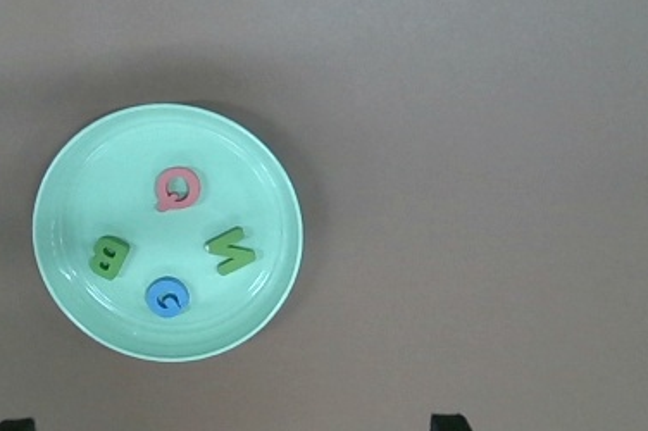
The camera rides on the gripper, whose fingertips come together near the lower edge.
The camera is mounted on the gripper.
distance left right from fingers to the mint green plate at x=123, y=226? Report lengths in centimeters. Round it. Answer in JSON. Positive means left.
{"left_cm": 10}
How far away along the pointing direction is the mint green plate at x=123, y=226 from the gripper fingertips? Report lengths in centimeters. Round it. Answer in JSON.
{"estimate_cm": 35}
